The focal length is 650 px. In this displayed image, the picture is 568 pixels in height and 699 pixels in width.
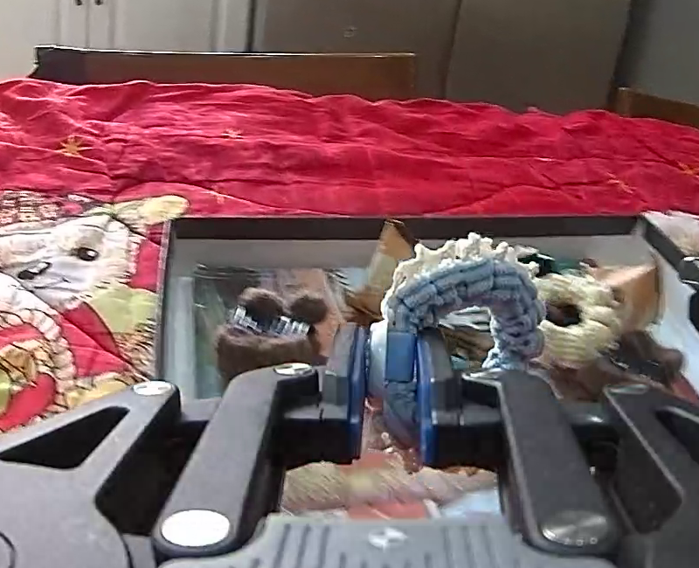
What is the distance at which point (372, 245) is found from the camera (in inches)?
15.18

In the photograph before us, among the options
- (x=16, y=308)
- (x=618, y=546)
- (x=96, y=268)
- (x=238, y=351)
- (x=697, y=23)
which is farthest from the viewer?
(x=697, y=23)

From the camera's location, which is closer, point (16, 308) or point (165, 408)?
point (165, 408)

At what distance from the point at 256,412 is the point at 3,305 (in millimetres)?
295

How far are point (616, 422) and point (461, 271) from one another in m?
0.068

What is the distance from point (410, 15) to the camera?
1370 millimetres

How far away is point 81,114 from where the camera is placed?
0.520 meters

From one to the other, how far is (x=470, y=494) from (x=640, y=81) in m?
1.572

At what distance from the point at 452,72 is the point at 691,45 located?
1.954 ft

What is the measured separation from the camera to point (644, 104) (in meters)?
0.782

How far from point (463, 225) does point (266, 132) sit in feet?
0.713

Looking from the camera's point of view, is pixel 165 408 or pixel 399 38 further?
pixel 399 38

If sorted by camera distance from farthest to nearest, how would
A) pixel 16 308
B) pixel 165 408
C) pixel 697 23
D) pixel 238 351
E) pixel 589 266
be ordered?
pixel 697 23 > pixel 589 266 > pixel 16 308 > pixel 238 351 > pixel 165 408

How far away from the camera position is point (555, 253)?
0.418m

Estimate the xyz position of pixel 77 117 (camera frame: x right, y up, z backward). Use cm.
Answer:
(-23.7, 13.6, -51.4)

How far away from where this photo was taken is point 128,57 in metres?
0.699

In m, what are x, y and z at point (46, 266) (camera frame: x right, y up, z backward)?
(-0.179, 0.006, -0.355)

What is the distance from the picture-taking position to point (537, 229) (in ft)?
1.342

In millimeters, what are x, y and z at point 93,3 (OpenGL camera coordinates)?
(-708, 734, -1549)

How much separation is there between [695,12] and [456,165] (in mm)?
1175

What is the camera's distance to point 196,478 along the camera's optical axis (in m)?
0.075

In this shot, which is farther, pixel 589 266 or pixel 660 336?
pixel 589 266

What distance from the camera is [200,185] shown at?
0.466 m
